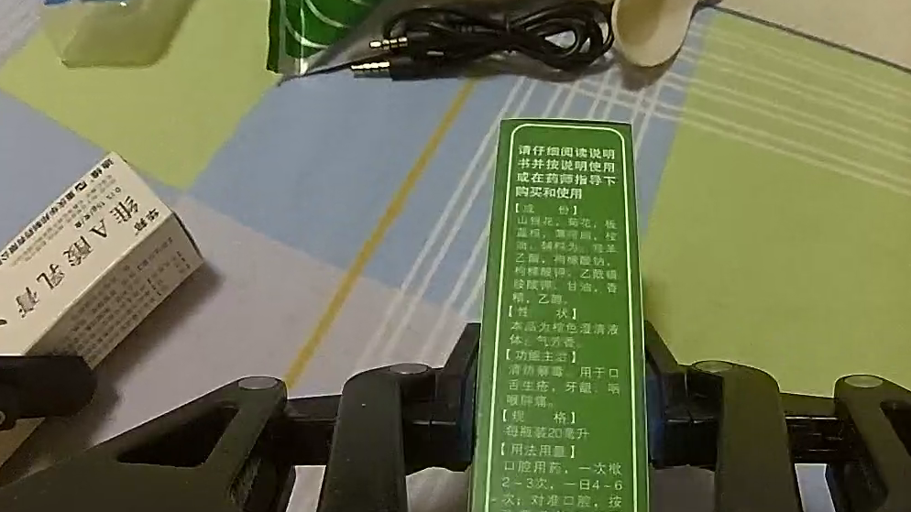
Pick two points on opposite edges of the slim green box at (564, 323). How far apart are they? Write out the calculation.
Physical span ≈ 2.6 cm
Endpoints: (482, 323), (642, 323)
Span in the image = 642 - 482 = 160 px
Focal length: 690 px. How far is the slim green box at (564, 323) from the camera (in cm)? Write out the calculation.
Distance = focal length × physical span / span in the image = 690 × 2.6 / 160 = 11.2 cm
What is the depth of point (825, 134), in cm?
24.5
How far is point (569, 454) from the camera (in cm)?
9.7
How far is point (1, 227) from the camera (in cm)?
18.8
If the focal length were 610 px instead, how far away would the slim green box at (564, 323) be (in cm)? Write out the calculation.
Distance = focal length × physical span / span in the image = 610 × 2.6 / 160 = 9.9 cm
